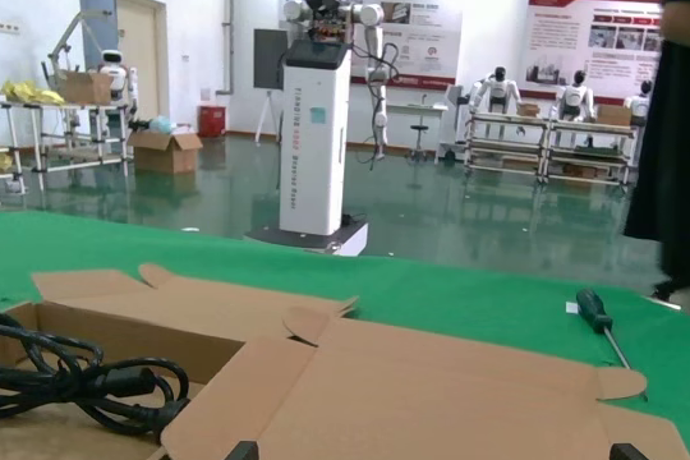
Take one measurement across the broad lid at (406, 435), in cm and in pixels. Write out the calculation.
Real span ≈ 35.4 cm
Opposite edges: (164, 435), (679, 435)
Apparent span = 679 - 164 = 515 px
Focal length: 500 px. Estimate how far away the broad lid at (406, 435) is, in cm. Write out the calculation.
Depth = focal length × real span / apparent span = 500 × 35.4 / 515 = 34.4 cm
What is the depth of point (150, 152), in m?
4.996
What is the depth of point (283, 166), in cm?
252.9
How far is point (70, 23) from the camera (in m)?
4.620
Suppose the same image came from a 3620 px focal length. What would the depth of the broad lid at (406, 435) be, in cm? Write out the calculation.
Depth = focal length × real span / apparent span = 3620 × 35.4 / 515 = 248.8 cm
